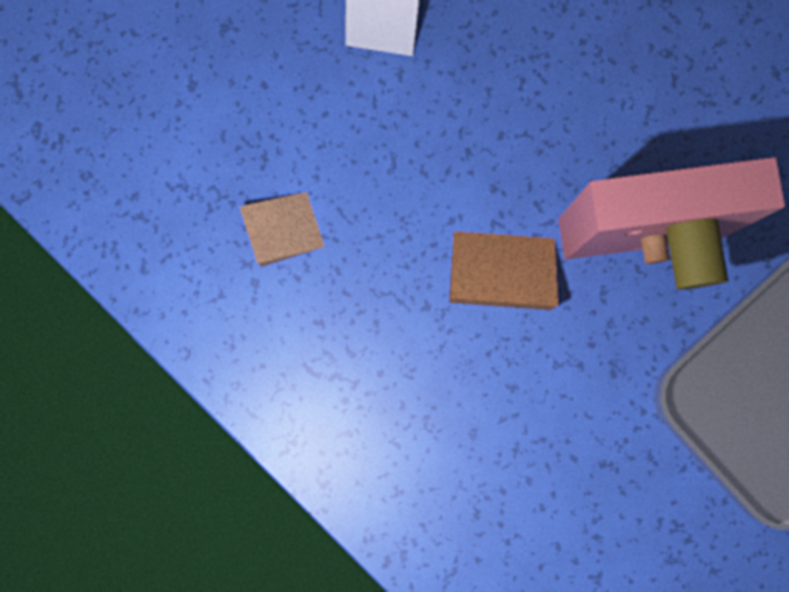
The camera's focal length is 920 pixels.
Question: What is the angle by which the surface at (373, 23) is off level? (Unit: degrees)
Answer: 71

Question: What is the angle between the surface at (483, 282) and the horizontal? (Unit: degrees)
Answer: 30

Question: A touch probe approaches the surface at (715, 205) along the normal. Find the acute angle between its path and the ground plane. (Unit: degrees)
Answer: 89

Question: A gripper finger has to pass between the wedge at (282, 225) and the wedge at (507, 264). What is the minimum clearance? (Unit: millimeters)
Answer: 120

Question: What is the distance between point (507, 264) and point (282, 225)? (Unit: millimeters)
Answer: 211

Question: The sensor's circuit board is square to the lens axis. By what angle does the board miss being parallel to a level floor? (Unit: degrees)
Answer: 7

